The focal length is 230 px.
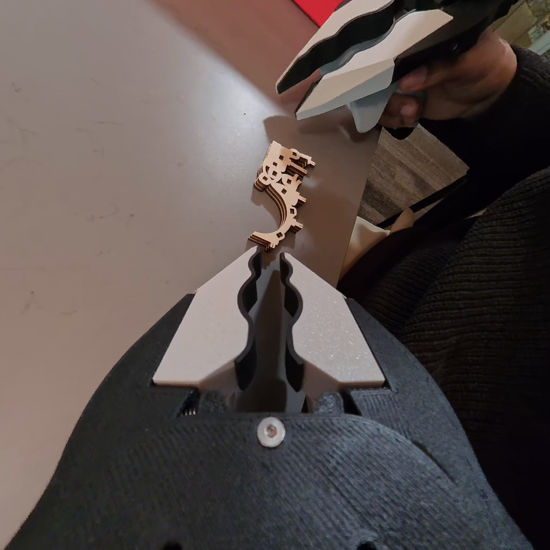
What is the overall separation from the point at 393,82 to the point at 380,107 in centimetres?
3.1

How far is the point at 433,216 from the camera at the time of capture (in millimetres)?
359

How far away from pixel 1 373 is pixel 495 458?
252mm

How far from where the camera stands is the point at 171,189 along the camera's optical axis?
143 millimetres

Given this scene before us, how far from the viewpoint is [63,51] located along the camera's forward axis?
13.7cm

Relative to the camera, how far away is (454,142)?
25.9 centimetres

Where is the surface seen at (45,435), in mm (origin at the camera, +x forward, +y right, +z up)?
(97, -97, -68)

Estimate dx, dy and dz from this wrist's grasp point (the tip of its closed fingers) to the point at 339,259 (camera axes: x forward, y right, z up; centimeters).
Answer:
(3.1, 5.1, -0.2)

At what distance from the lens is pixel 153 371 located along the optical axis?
6.6cm

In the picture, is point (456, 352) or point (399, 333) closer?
point (456, 352)

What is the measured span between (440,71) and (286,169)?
0.123m

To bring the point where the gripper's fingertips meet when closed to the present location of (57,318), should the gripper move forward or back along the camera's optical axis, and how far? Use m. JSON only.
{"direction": "back", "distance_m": 0.045}

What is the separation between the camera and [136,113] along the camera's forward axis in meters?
0.146

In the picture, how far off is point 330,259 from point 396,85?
0.448ft

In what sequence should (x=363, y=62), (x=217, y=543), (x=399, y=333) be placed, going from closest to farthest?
(x=217, y=543)
(x=363, y=62)
(x=399, y=333)

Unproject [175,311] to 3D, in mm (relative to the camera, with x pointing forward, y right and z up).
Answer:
(87, -38, -14)

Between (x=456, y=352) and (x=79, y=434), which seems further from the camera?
(x=456, y=352)

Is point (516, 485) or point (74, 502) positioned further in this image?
point (516, 485)

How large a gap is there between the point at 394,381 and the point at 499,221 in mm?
197

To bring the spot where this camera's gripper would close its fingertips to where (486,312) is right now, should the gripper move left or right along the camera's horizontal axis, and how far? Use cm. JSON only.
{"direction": "right", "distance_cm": 14.8}

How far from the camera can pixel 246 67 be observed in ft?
0.629

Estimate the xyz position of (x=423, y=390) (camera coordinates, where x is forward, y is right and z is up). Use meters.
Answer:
(0.062, 0.040, -0.031)

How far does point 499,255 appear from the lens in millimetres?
171

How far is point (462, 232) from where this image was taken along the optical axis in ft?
0.748

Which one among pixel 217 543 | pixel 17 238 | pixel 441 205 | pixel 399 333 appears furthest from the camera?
pixel 441 205

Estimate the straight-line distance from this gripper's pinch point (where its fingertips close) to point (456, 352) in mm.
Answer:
144

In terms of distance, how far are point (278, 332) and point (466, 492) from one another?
0.110m
